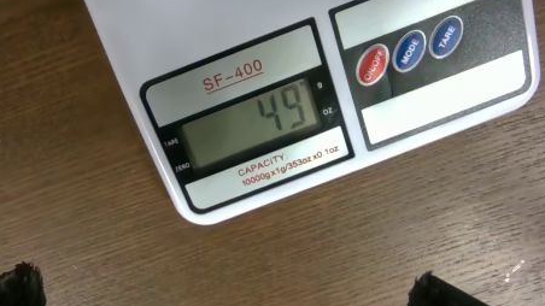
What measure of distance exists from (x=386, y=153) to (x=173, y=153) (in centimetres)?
8.5

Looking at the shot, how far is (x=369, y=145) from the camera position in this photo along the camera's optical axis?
0.527ft

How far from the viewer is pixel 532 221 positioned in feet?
0.63

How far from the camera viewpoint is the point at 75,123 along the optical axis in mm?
160

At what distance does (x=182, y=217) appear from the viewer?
0.17 metres

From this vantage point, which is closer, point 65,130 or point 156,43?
point 156,43

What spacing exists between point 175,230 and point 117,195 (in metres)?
0.03

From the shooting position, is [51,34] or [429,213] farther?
[429,213]

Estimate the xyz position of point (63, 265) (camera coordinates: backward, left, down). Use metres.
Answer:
(-0.169, 0.095, 0.051)

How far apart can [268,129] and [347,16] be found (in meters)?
0.05

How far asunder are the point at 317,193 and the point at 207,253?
56 mm

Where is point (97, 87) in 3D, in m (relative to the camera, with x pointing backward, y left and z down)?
(-0.159, 0.074, -0.028)

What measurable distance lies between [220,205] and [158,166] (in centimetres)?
2.9

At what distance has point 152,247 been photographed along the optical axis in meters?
0.17

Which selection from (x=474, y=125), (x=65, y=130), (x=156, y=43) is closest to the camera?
(x=156, y=43)

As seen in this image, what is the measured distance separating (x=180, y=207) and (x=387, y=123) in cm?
8.9

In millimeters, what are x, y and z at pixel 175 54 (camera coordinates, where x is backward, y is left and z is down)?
(-139, 35, -35)

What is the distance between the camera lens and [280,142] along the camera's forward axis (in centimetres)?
15.4

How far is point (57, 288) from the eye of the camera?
170mm

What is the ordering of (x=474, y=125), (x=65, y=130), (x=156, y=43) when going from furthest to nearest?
(x=474, y=125) → (x=65, y=130) → (x=156, y=43)

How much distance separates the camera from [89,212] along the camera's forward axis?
16.6cm

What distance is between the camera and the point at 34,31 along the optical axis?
0.501ft
